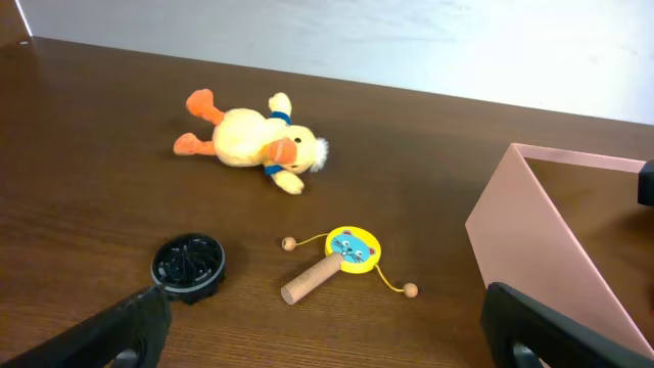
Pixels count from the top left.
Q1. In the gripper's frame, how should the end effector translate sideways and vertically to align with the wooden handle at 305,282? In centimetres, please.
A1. Aligning the claw with the wooden handle at 305,282 in gripper coordinates takes 1.7 cm to the left and 10.5 cm down.

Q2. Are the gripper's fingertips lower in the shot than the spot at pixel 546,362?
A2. No.

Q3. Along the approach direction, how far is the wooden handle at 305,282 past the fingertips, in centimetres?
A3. About 12.2 cm along the axis.

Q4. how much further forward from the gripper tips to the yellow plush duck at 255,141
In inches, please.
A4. 9.9 in in the pointing direction.

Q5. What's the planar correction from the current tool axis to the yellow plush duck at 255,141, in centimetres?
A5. Move 7.3 cm to the left and 3.7 cm down.

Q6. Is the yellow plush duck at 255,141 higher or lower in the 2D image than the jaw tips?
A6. The yellow plush duck at 255,141 is higher in the 2D image.

